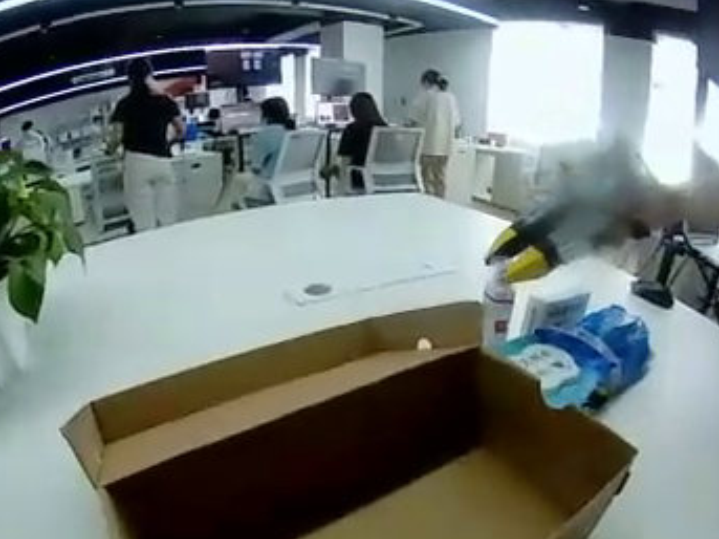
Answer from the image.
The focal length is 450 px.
how far apart the surface at x=353, y=330 and the surface at x=221, y=38
6898 mm.
Of the surface at x=307, y=523 and the surface at x=105, y=407, which is a longer way from the camera?
The surface at x=105, y=407.
I'm trying to tell which is farther from the camera, the surface at x=355, y=47 or the surface at x=556, y=311.
The surface at x=355, y=47.
At what distance from the camera does the surface at x=124, y=208 appear?
2714 mm.
Distance between the surface at x=105, y=407 and the surface at x=307, y=523 please
199 mm.
How far away from the viewer does the surface at x=353, y=330 sit?
461 mm.
